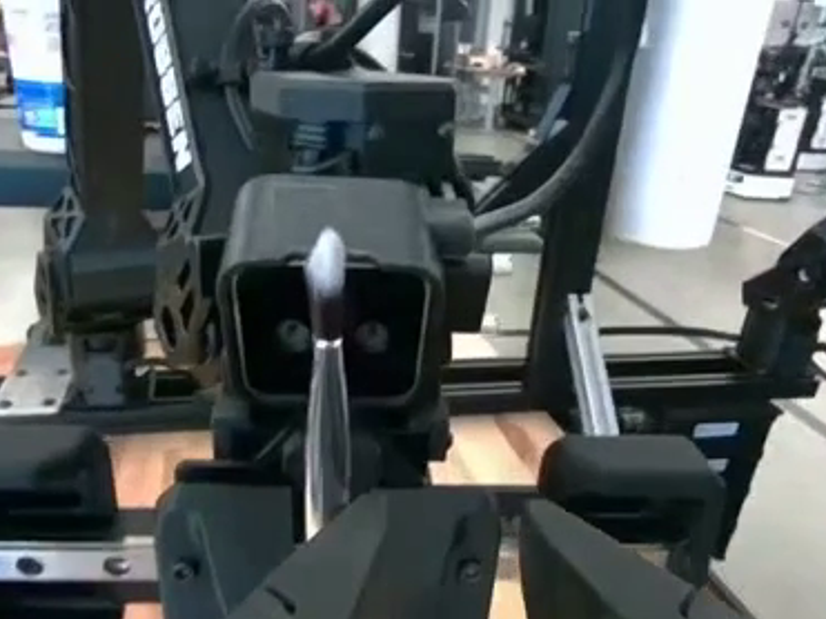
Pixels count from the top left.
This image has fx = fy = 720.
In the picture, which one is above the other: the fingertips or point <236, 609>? The fingertips.
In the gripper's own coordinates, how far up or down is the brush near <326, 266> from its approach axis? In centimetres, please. Up 3.1 centimetres.
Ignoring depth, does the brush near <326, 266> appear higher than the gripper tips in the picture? Yes.
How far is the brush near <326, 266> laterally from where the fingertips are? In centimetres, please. Left 2.4 centimetres.
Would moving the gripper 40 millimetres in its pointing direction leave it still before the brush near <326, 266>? Yes.
